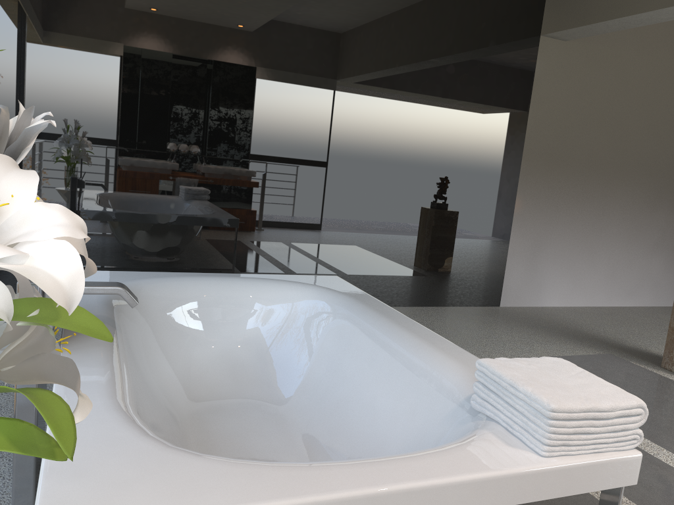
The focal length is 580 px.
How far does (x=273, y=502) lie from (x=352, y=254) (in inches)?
137

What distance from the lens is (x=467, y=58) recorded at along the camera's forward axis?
459cm

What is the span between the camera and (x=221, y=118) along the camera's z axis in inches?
156

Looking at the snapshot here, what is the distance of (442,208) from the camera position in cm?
475

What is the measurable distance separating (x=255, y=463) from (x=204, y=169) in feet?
9.96

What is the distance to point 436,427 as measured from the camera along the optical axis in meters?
1.82

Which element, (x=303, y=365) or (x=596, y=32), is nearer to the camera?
(x=303, y=365)

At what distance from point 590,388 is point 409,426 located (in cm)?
67

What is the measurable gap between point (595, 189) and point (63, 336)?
15.9 ft

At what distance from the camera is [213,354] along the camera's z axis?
270 centimetres

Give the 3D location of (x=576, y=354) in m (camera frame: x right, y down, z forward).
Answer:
(1.61, 0.73, 3.94)

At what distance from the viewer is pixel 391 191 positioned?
179 inches

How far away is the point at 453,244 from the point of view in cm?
485

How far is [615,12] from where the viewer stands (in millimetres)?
4130

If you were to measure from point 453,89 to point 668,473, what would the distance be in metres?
3.12

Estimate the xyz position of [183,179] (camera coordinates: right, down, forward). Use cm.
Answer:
(-103, -45, 393)

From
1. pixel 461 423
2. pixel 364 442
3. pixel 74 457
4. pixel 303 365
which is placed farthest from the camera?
pixel 303 365

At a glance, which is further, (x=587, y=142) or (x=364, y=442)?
(x=587, y=142)

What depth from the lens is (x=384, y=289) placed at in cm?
467

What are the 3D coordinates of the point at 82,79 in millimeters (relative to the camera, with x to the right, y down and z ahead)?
(-1565, -1031, 3591)

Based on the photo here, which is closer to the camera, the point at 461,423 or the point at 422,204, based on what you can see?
the point at 461,423

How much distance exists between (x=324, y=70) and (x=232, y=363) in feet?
7.72

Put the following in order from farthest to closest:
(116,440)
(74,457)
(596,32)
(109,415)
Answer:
(596,32)
(109,415)
(116,440)
(74,457)
